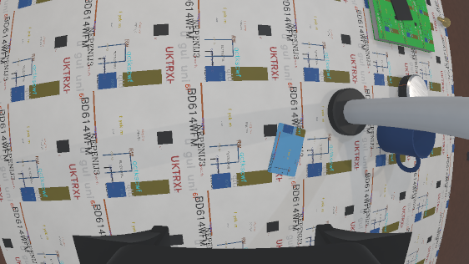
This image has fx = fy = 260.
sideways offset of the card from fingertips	0.078 meters to the right
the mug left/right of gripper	right
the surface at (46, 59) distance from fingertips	0.420 meters
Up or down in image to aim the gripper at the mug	up
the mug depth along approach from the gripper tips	0.293 meters
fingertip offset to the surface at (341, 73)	0.192 meters to the right; 0.138 meters up; 0.350 meters forward
